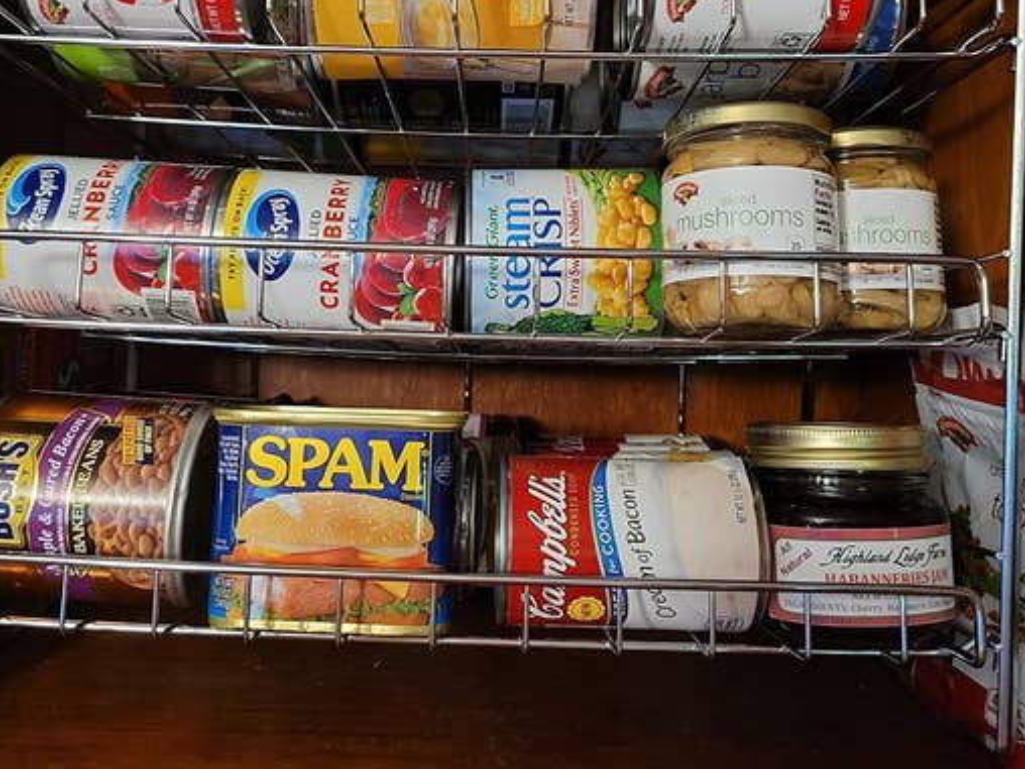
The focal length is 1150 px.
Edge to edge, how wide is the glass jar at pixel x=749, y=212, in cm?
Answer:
7.6
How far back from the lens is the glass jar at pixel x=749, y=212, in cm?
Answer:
50.3
